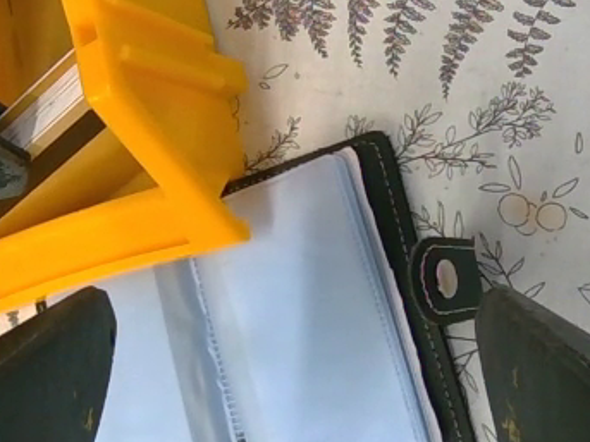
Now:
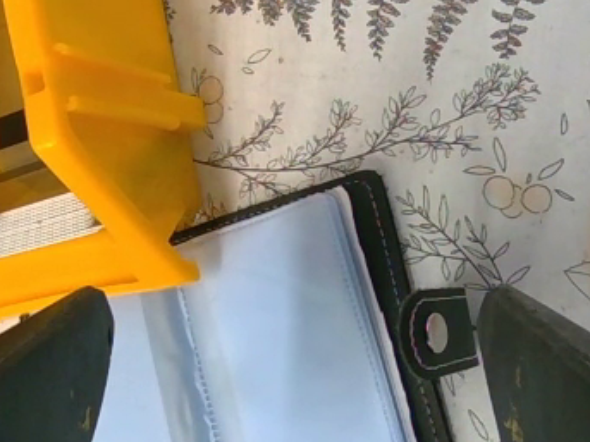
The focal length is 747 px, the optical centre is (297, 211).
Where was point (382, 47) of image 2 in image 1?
[398, 64]
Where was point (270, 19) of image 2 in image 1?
[287, 35]
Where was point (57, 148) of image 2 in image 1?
moved
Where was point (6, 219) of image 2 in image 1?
moved
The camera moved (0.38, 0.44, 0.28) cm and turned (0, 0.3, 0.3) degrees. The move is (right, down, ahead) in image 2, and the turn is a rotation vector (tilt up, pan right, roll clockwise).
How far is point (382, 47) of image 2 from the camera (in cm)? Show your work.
In image 1: (398, 64)
Lens distortion: small
Without the rotation = (398, 64) rotated by (0, -0.3, -0.3) degrees = (393, 64)
Disparity in y = 64 - 47 = 17 px
Pixels from centre = 64 - 211 = -147 px
Depth = (focal length × move down - pixels from centre × move ahead) / disparity = (747 × 0.44 - (-147) × 0.28) / 17 = (328.68 - (-41.16)) / 17 = 369.84 / 17 = 21.8 cm
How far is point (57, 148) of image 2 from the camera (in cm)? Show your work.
In image 1: it moved, so can't triangulate
Depth by eye ≈ 19.0 cm
